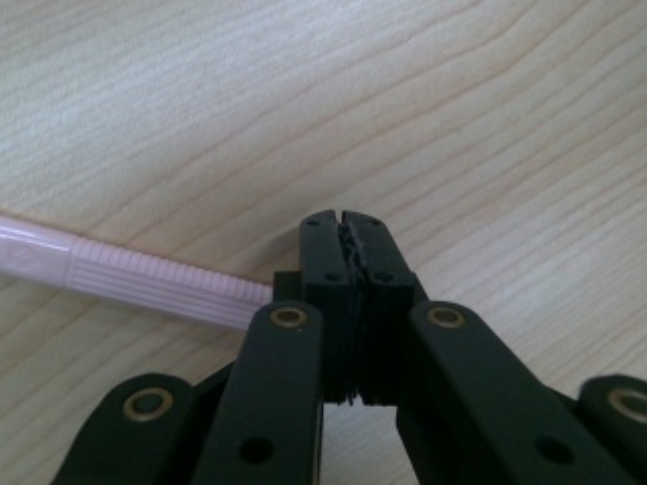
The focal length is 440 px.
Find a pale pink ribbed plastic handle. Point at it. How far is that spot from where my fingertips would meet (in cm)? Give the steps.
Where the fingertips would meet: pixel (335, 267), depth ≈ 11.2 cm
Pale pink ribbed plastic handle: pixel (98, 267), depth ≈ 10.1 cm
Ahead = object depth - fingertip depth = 10.1 - 11.2 = -1.1 cm
Right of the fingertips ≈ -5.6 cm
Down from the fingertips ≈ -0.1 cm
Distance = √(ahead² + right² + down²) = √((-1.1)² + (-5.6)² + (-0.1)²) = 5.7 cm
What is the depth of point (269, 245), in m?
0.109
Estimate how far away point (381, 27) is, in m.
0.108
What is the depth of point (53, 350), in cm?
10.2
